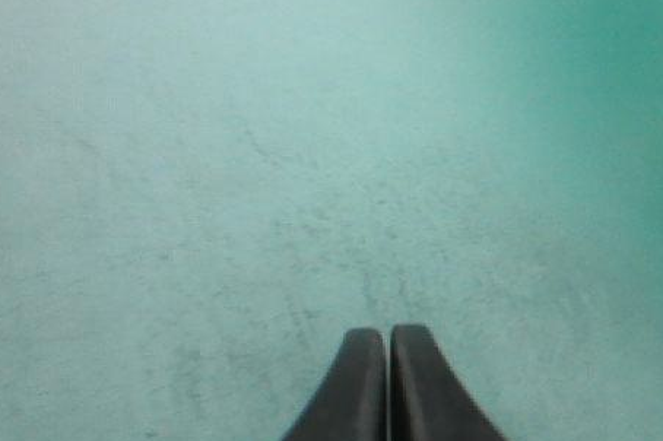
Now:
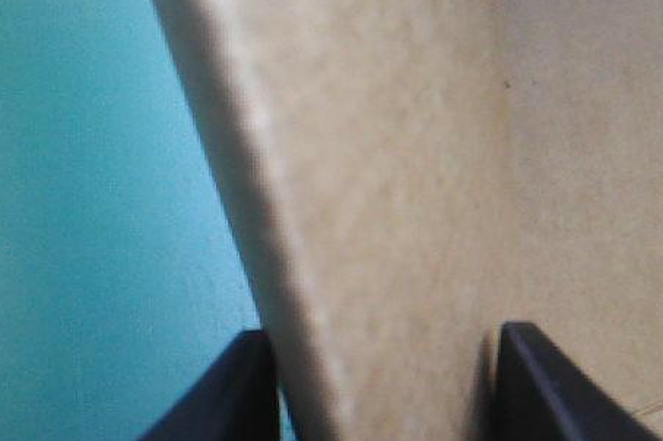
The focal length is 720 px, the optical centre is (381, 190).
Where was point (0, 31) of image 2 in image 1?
out of view
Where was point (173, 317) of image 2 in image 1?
[120, 212]
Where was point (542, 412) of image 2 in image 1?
on the gripper
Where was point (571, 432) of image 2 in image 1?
on the gripper
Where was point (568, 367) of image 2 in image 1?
on the gripper
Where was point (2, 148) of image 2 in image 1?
out of view
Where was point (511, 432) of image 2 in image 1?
on the gripper
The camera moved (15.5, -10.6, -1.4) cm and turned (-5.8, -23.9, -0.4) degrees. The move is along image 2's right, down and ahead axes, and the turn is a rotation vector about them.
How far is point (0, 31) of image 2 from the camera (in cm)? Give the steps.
In image 1: out of view, so can't triangulate
Depth by eye ≈ 52.3 cm
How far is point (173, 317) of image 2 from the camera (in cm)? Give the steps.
In image 1: (120, 212)
Lens distortion: small
With the camera's turn undone = (120, 212) rotated by (5.8, 23.9, 0.4) degrees = (431, 138)
Disparity in x = 431 - 173 = 258 px
Pixels from centre = 431 - 381 = 50 px
Depth = (focal length * move right - pixels from centre * move ahead) / disparity = (720 * 15.5 - 50 * (-1.4)) / 258 = (11160 - (-70)) / 258 = 11230 / 258 = 43.5 cm
